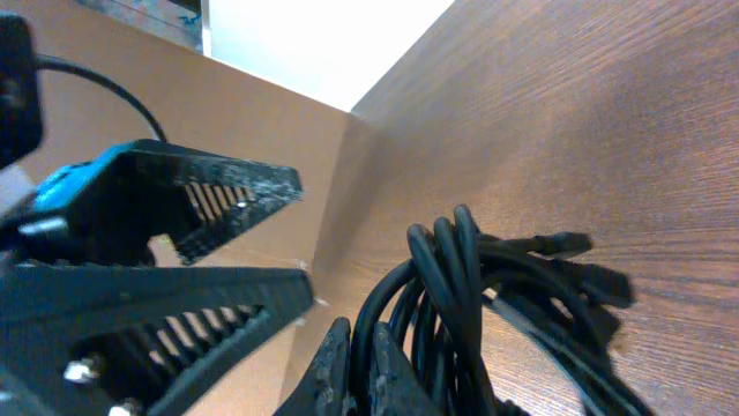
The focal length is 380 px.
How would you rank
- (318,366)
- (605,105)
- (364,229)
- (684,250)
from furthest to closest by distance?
(364,229)
(605,105)
(684,250)
(318,366)

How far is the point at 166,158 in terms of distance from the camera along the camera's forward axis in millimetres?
172

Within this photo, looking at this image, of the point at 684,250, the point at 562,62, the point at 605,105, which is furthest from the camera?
the point at 562,62

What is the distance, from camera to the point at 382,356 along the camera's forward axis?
72 millimetres

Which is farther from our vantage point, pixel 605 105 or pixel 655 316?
pixel 605 105

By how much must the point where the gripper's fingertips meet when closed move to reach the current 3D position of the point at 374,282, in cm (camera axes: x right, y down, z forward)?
(1.2, 7.4, 44.2)

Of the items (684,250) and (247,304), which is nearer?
(247,304)

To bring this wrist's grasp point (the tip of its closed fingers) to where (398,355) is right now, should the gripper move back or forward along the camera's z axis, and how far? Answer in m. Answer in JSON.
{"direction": "back", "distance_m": 0.022}

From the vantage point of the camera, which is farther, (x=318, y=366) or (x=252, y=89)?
(x=252, y=89)

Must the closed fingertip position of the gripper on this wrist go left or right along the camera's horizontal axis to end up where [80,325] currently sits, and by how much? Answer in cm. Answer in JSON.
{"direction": "left", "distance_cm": 7.0}

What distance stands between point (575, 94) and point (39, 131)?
0.330 m

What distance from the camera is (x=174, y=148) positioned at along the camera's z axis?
17.8 centimetres

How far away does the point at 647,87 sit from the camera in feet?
0.789

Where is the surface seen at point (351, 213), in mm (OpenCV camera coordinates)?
(-28, 13, 723)

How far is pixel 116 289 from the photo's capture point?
97mm

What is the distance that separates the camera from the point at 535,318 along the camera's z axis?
13.8cm

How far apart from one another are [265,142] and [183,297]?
800 millimetres

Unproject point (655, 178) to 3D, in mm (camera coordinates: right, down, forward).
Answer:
(171, -17, 220)

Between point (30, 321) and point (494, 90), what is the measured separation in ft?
1.335

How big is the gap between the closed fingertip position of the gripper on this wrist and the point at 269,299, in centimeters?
3.7

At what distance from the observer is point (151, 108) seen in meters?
0.780

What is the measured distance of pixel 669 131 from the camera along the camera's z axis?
22.0 centimetres

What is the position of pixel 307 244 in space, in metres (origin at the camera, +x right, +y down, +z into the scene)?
(-0.136, 0.088, 0.875)

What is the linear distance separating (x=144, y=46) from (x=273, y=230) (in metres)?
0.478

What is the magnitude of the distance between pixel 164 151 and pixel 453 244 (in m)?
0.138

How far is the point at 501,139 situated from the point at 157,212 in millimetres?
303

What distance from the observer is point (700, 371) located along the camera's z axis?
17.6cm
